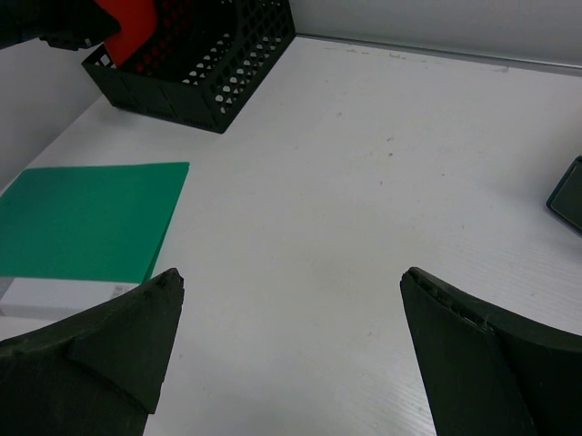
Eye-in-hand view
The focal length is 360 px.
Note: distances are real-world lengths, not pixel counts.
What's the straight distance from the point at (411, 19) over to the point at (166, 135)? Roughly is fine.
About 444 mm.
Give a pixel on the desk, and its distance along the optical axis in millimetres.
(365, 136), 481 mm
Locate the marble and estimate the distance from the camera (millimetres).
I don't see the marble anywhere in the frame.
